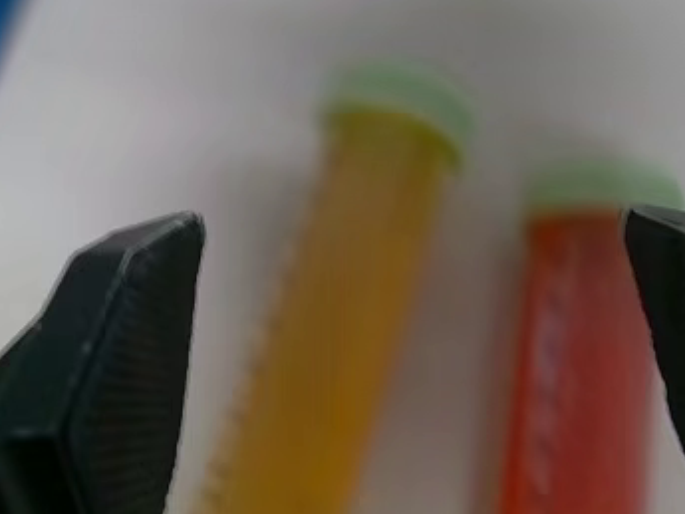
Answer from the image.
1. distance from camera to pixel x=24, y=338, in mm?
From where the picture was taken, pixel x=24, y=338 is about 69 mm away.
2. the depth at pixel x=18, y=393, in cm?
Measured from the camera, pixel x=18, y=393 is 6.5 cm away.
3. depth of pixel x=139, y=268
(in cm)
The distance from the camera to pixel x=139, y=268 is 7.9 cm.
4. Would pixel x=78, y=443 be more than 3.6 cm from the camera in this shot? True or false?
True.
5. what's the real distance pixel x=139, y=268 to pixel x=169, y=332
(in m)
The straight-line distance between pixel x=139, y=268 and pixel x=169, y=332 is 0.011 m.
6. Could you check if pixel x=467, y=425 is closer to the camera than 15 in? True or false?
True.
